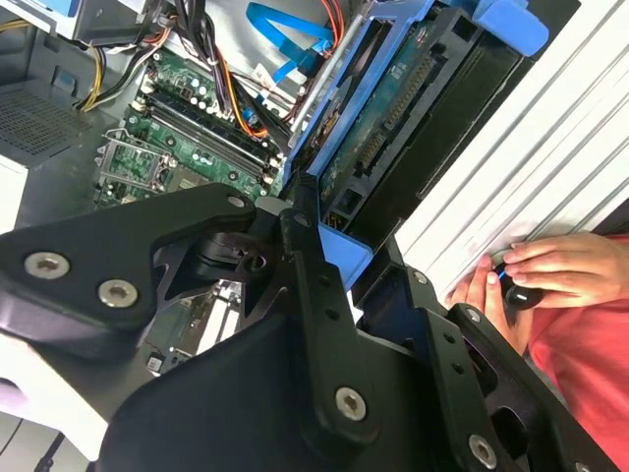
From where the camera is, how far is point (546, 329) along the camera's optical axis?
0.721 meters

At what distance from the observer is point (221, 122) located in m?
0.401

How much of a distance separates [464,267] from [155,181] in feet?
1.309

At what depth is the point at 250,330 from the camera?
7.8 centimetres

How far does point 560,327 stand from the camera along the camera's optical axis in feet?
2.271

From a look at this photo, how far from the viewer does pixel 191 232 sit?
9.0 centimetres

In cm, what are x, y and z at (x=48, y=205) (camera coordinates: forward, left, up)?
(35.8, 24.5, 2.7)

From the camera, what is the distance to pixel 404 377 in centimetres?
8.4

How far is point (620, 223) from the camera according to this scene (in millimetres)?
528

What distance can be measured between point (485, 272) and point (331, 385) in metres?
0.476

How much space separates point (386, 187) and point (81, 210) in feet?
1.437

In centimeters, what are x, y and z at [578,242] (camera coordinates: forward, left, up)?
(44.5, -30.6, -0.9)

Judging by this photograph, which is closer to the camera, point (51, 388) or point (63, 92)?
point (51, 388)

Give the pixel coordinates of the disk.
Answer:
(393,129)

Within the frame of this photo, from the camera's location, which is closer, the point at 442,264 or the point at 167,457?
the point at 167,457

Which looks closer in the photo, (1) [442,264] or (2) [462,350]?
(2) [462,350]

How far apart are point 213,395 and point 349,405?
0.073 ft

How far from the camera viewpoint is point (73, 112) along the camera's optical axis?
1.267 ft
